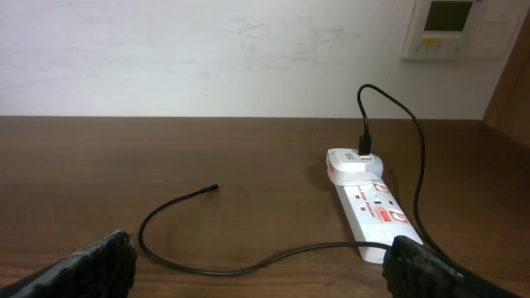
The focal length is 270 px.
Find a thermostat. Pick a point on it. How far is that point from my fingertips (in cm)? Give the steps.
Where the fingertips would meet: pixel (262, 246), depth ≈ 9.5 cm
Thermostat: pixel (445, 19), depth ≈ 52.9 cm
Forward = object depth - fingertip depth = 52.9 - 9.5 = 43.4 cm
Right of the fingertips ≈ 36.5 cm
Down from the fingertips ≈ -29.1 cm
Total distance = √(forward² + right² + down²) = √(43.4² + 36.5² + (-29.1)²) = 63.7 cm
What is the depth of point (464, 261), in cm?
29.2
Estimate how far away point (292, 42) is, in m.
0.55
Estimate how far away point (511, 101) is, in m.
0.58
